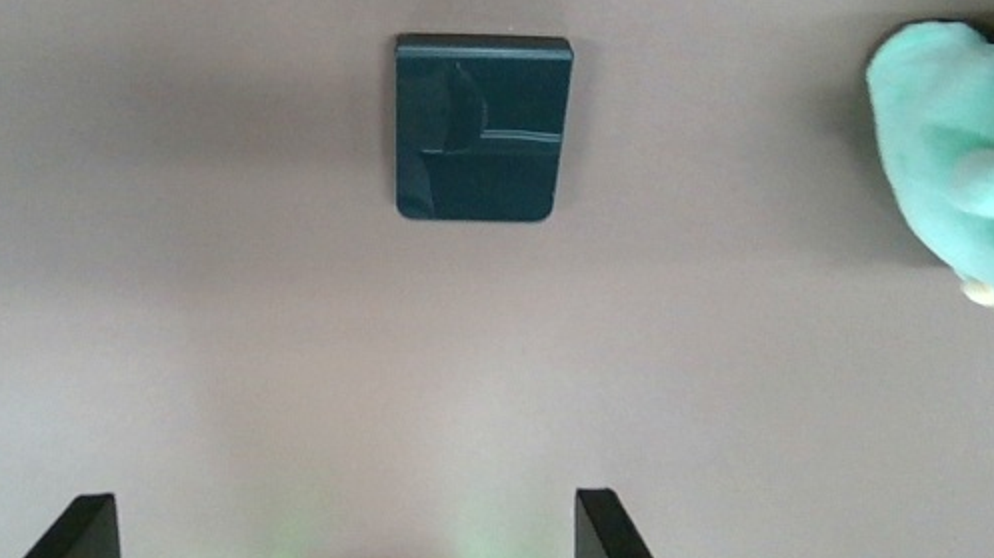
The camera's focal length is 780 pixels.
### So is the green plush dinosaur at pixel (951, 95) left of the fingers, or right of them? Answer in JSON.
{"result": "right"}

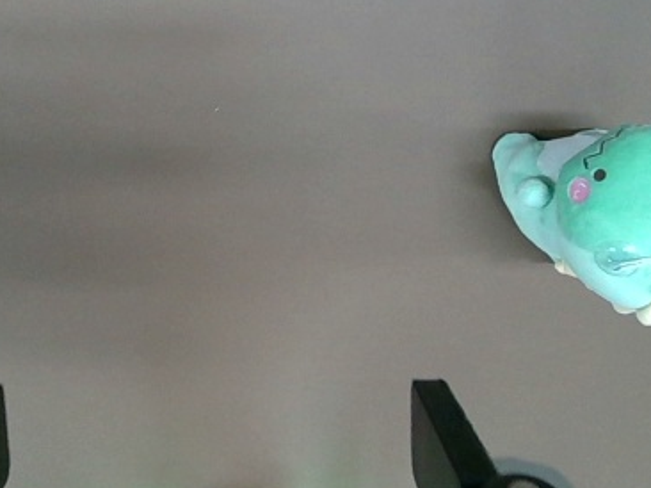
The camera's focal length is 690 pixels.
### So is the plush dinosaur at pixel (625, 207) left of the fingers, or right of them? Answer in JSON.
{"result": "right"}

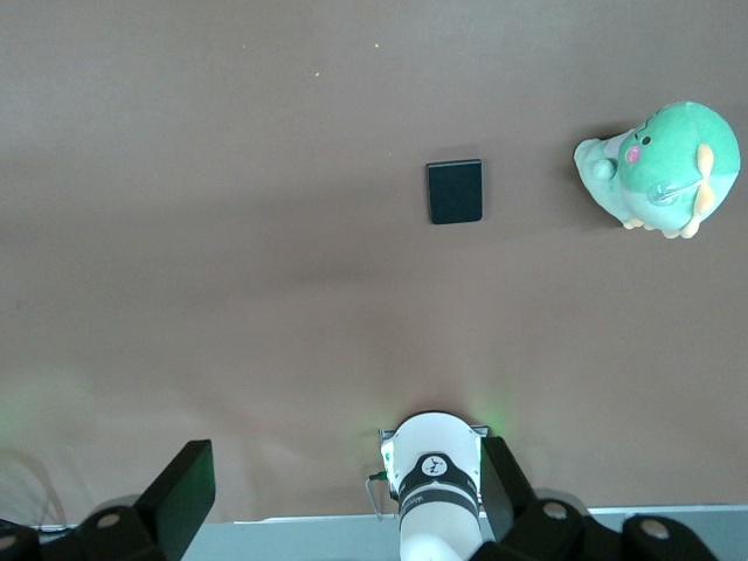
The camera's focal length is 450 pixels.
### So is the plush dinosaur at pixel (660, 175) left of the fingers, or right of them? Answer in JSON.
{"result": "right"}

